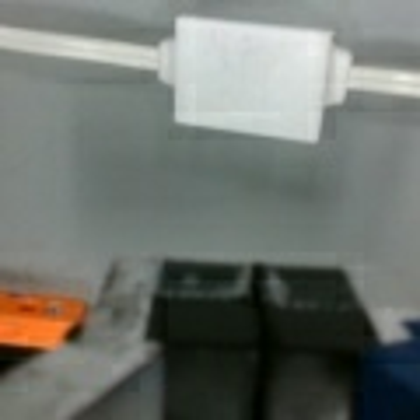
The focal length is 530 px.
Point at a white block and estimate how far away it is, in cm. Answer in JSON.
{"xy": [243, 78], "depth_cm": 14.9}
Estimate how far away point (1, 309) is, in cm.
20.9
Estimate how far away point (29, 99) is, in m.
0.184
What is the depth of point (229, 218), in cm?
19.7
